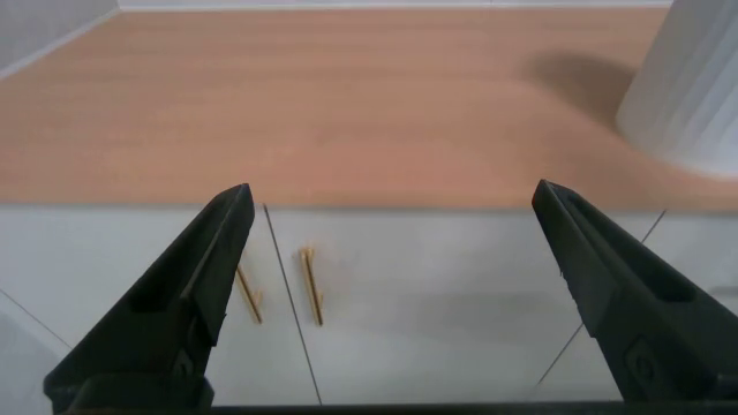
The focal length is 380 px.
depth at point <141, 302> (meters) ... 0.080
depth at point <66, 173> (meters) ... 0.388
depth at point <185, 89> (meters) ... 0.520
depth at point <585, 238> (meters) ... 0.101
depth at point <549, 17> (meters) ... 0.712
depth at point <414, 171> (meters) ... 0.376
